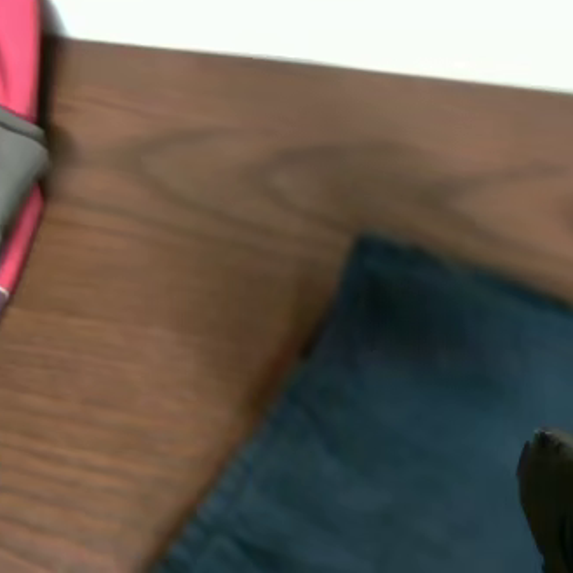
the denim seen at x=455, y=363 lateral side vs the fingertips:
right
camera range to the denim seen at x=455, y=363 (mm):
313
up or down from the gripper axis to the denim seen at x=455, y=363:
down
